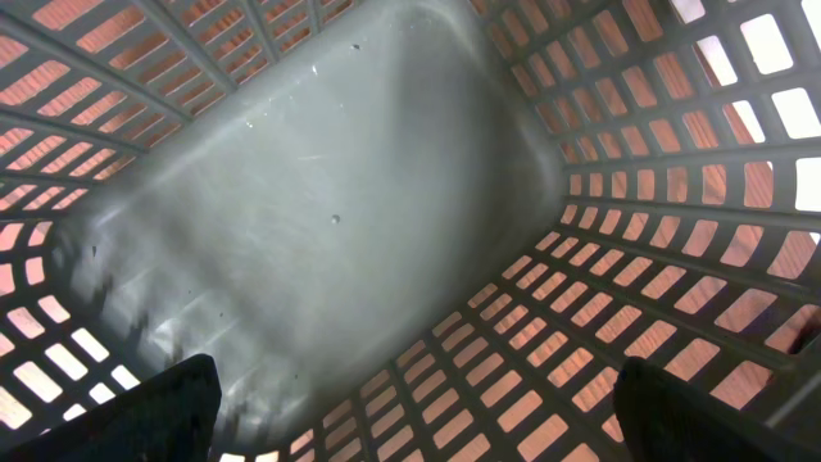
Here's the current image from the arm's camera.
**Question:** What left-right shift would put the TCP in line with the grey plastic lattice basket at (361,168)? Report lengths in mm.
**Answer:** Compared with the fingertips, the grey plastic lattice basket at (361,168) sits off to the side by 41 millimeters to the left.

**Question:** How much farther forward along the gripper's axis is the grey plastic lattice basket at (361,168) than the fingertips? Report lengths in mm.
**Answer:** The grey plastic lattice basket at (361,168) lies ahead of the gripper tips, along the gripper axis, by 245 millimeters.

